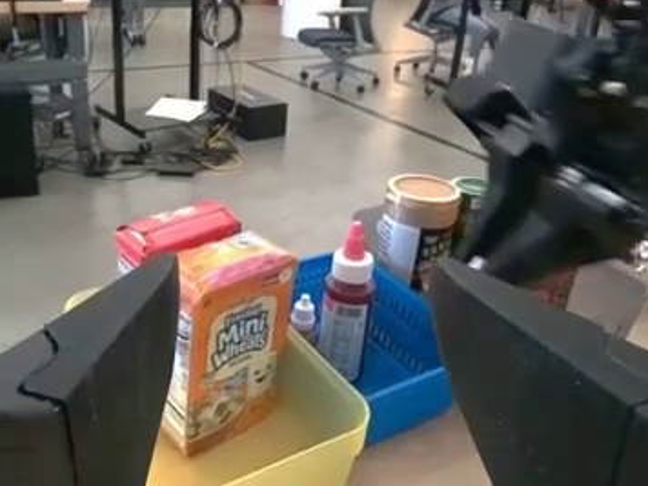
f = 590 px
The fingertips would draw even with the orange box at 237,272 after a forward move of 19.3 cm.
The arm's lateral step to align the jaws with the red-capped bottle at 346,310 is 5.3 cm to the right.
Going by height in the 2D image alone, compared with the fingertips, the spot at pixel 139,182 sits higher.
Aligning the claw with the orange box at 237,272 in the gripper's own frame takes 1.9 cm to the left and 10.5 cm down.
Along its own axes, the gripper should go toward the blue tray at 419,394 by 9.3 cm to the right and 19.6 cm down.
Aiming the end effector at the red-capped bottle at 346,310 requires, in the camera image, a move down.
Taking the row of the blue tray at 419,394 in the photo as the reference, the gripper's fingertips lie above it.
